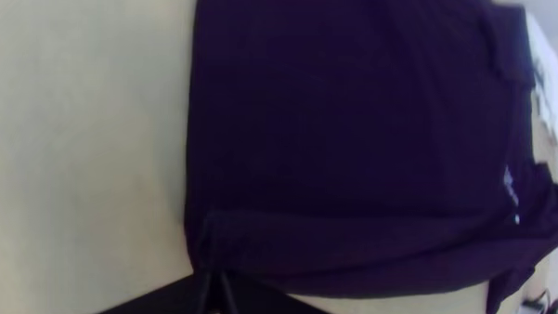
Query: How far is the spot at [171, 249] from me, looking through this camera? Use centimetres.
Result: approx. 16.7 cm
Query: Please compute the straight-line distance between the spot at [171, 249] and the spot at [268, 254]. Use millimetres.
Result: approx. 60 mm
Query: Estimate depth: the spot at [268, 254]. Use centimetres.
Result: approx. 19.1 cm
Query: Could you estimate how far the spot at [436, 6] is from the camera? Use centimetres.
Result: approx. 30.6 cm
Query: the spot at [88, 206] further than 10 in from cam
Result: no
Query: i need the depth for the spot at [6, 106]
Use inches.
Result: approx. 5.0 in
